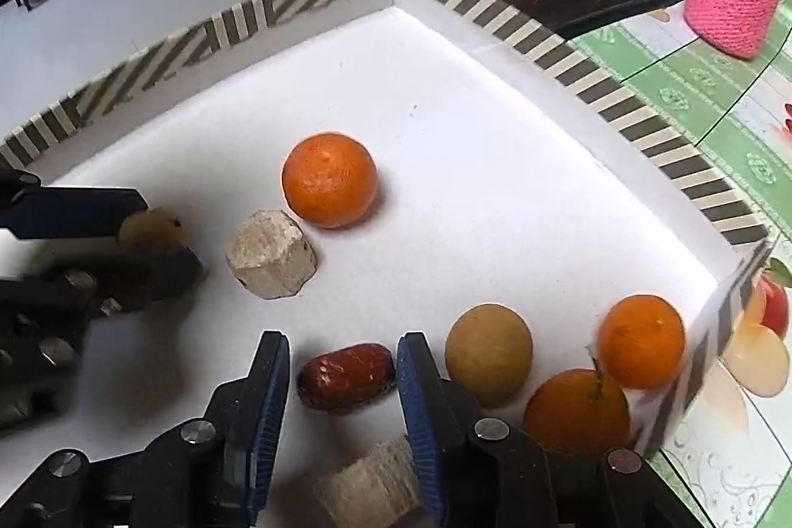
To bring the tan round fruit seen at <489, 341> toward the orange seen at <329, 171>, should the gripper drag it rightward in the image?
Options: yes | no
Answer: no
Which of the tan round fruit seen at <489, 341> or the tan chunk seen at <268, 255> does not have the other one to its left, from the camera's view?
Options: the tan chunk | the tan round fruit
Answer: the tan chunk
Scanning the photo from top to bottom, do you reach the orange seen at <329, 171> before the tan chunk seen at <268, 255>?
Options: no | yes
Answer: yes
